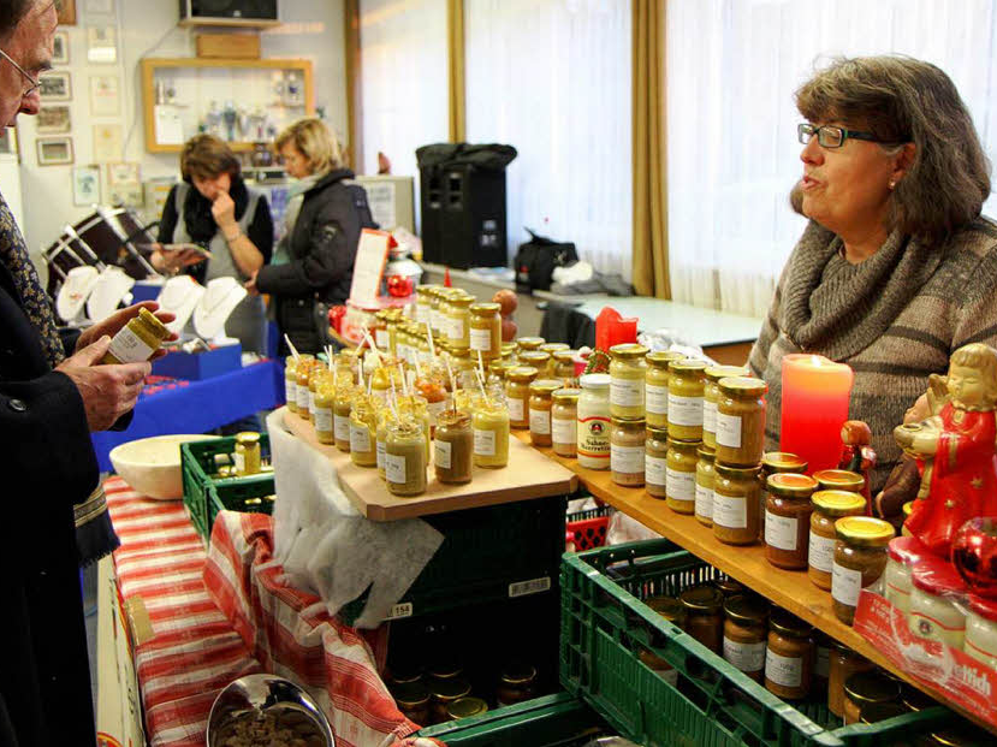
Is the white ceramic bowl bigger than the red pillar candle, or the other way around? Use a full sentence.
Of the white ceramic bowl and the red pillar candle, the bigger one in real life is the white ceramic bowl.

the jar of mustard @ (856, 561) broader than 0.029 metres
yes

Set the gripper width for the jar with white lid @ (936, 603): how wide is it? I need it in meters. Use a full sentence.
To fit around the jar with white lid @ (936, 603), the fingers should spread 0.06 metres.

